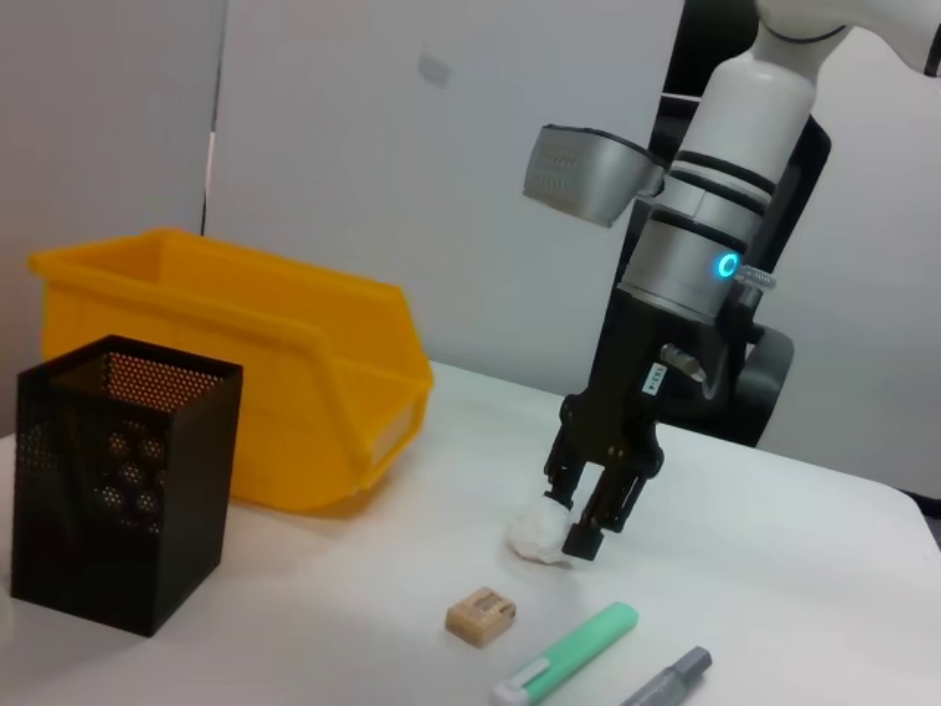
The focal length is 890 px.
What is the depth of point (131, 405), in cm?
36.9
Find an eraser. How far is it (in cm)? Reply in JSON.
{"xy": [485, 614], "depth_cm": 44.3}
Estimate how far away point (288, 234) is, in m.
0.86
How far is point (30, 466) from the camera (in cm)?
38.6
